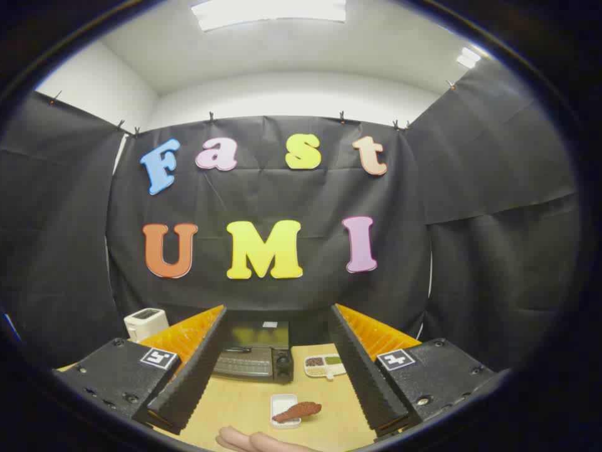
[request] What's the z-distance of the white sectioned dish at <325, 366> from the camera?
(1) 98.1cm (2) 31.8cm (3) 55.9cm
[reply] 3
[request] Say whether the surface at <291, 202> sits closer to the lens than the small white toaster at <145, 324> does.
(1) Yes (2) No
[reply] 2
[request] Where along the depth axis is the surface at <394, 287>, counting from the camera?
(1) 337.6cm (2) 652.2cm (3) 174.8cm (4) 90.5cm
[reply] 4
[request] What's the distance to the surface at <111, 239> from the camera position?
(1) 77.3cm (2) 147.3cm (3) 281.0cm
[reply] 1
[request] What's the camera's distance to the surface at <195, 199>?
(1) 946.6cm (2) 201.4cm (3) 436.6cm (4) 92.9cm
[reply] 4
